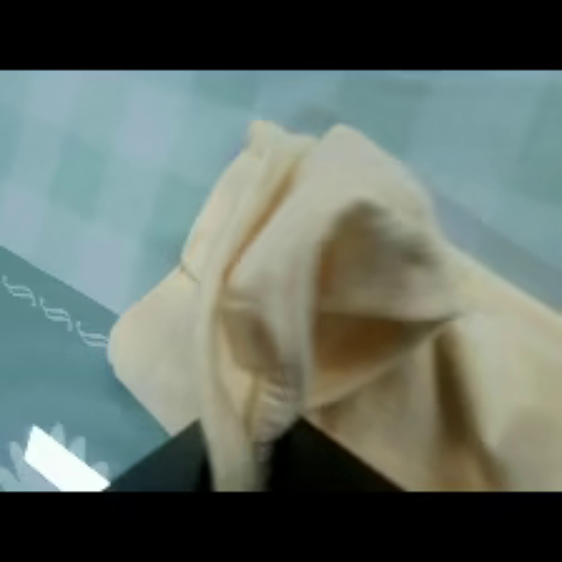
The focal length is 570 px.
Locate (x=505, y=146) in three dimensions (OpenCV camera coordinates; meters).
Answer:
(0.091, -0.057, 0.200)

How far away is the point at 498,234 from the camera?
0.659 ft

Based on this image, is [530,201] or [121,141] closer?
[530,201]

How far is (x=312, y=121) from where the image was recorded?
0.24 m

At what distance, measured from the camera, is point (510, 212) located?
199 mm

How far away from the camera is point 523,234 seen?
0.20 metres

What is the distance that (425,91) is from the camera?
0.703 feet

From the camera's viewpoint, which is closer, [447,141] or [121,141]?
[447,141]

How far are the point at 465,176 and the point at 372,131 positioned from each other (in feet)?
0.13

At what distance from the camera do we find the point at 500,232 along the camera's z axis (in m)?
0.20

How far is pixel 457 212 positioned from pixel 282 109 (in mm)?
89

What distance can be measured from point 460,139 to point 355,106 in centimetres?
4.5

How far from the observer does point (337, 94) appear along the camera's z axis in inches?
9.20

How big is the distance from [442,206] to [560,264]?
4.4 cm

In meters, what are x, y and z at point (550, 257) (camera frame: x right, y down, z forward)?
(0.102, -0.018, 0.192)

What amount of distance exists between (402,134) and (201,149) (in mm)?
94

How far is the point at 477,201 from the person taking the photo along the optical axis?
20.4 cm

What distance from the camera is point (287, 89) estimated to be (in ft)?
0.81

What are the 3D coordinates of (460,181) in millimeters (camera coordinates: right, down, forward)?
(78, -47, 208)
